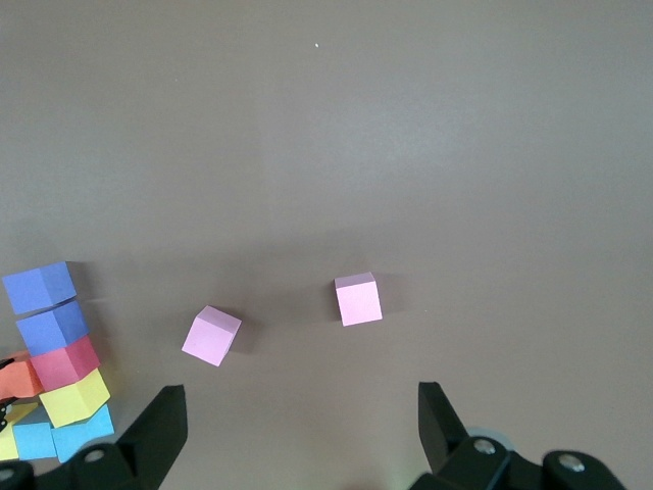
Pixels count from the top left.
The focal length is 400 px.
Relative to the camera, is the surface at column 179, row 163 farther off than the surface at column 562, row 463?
Yes
